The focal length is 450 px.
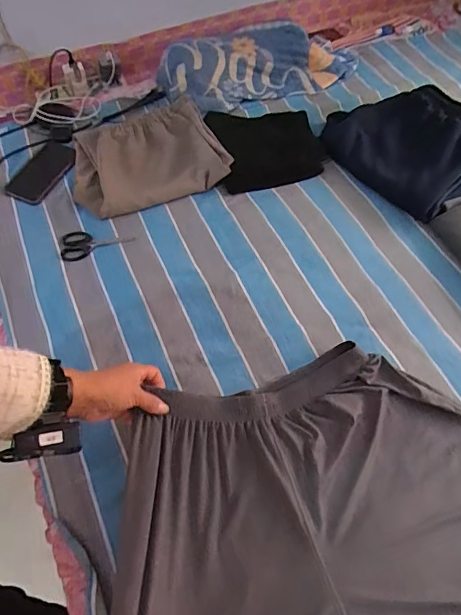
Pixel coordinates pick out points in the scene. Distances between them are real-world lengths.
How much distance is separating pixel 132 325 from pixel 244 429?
25.9 centimetres

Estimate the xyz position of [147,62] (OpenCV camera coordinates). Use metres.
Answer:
(-0.212, -0.625, 1.152)

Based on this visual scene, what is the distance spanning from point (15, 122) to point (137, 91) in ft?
0.909

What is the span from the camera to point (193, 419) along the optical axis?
0.619m

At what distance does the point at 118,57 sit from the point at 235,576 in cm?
114.7

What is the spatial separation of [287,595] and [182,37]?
115.5cm

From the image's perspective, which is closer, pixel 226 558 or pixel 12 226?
pixel 226 558

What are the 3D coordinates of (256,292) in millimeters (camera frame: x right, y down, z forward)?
(43, -25, 760)

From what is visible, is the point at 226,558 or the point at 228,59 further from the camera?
the point at 228,59

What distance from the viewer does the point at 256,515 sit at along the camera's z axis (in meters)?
0.579

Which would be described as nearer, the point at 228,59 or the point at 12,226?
the point at 12,226

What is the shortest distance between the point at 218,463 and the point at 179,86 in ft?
2.608

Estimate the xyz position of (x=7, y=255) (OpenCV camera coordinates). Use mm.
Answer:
(-389, -91, 798)

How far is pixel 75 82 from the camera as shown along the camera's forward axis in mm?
1025

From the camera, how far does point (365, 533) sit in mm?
567

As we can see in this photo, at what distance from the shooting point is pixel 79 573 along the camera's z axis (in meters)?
0.569

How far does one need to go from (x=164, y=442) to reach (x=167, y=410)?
0.040 metres

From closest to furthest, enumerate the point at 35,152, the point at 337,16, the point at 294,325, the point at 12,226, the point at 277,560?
the point at 277,560, the point at 294,325, the point at 12,226, the point at 35,152, the point at 337,16

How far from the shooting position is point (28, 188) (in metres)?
0.878

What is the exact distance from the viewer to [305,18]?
1.198 m

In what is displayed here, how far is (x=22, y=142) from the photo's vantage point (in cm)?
94.8

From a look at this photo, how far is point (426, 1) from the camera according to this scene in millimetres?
1256

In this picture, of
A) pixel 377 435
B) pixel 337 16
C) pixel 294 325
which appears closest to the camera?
pixel 377 435
